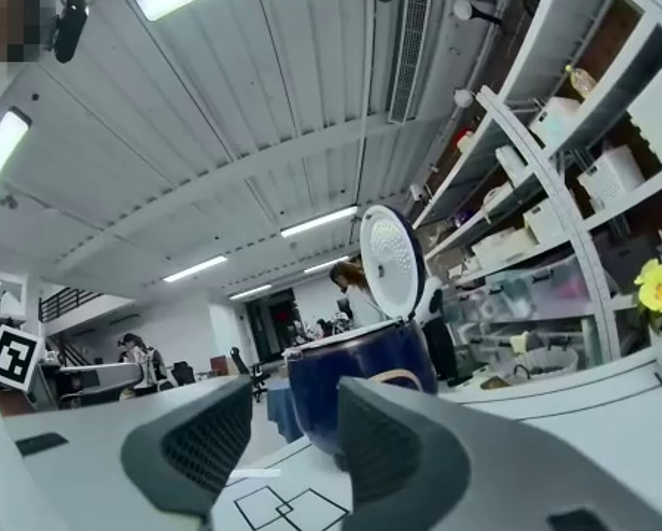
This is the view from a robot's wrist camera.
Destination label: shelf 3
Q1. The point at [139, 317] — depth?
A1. It's roughly 4.3 m from the lens.

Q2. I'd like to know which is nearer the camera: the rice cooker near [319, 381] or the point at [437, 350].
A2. the rice cooker near [319, 381]

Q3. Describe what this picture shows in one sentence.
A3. A dark gripper reaches toward a dark blue rice cooker with its lid open on a white table, with storage shelves and a few people in a large room behind it.

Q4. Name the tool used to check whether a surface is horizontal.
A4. A spirit level

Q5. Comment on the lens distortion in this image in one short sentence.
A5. The view is strongly warped by a wide-angle lens, so straight edges look curved.

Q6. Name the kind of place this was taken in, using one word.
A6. Workshop

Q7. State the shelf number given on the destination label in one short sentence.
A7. The destination label gives shelf number 3.

